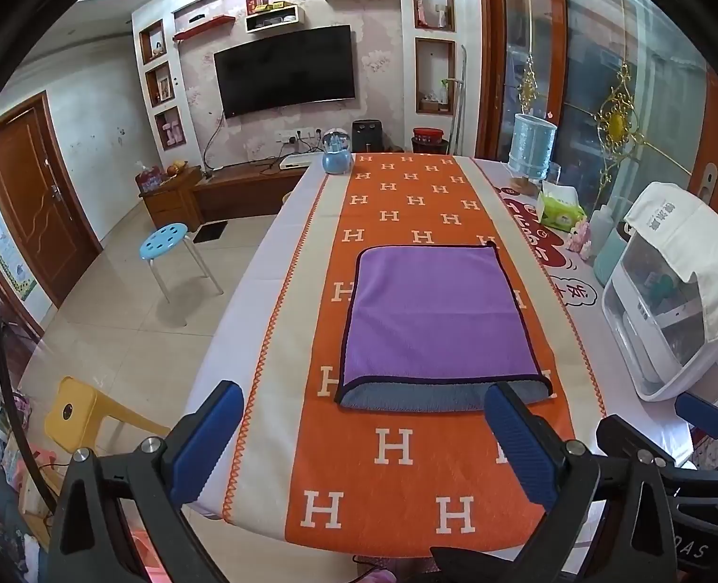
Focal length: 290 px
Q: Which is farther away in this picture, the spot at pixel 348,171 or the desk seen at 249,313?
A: the spot at pixel 348,171
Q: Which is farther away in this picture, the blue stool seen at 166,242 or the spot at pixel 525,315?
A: the blue stool seen at 166,242
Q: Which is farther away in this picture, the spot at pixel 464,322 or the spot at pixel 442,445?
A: the spot at pixel 464,322
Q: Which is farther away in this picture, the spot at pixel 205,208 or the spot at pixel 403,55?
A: the spot at pixel 205,208
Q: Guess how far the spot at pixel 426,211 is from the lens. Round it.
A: roughly 0.71 m
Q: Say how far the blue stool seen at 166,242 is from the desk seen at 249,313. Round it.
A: roughly 1.17 m
